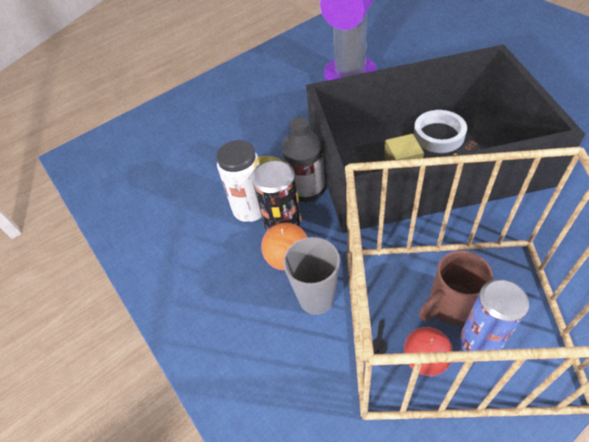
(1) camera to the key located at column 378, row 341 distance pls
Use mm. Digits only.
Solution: 631
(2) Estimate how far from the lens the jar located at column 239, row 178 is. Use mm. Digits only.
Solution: 698
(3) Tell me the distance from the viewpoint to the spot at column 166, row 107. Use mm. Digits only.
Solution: 1020
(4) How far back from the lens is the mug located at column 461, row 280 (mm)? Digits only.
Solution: 659
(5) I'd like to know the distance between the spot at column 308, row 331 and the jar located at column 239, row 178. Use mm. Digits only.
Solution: 257
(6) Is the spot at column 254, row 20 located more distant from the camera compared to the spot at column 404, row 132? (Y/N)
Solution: Y
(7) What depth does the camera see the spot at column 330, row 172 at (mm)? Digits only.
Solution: 747
